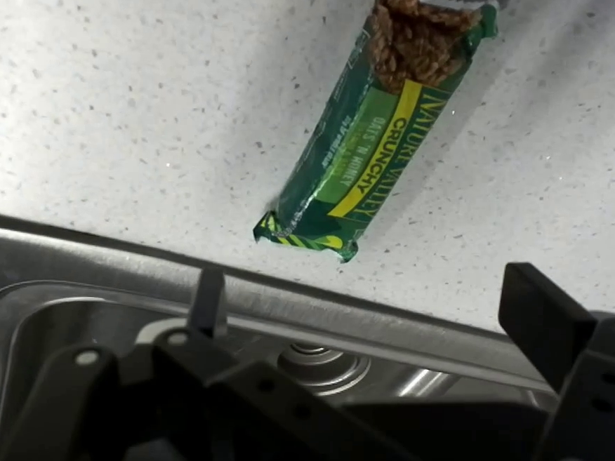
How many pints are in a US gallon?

There are 8 US pints in a US gallon.

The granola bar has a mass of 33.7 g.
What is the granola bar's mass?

33.7 g

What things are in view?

A granola bar, a countertop, a metal sink with a drain, and parts of a black gripper.

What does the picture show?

A wrapped granola bar lies on a speckled counter beside a metal sink, with a black gripper in the foreground.

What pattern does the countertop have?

Small grey speckles on white

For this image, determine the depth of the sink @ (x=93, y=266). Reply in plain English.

The camera is separated from the sink @ (x=93, y=266) by 25.7 centimetres.

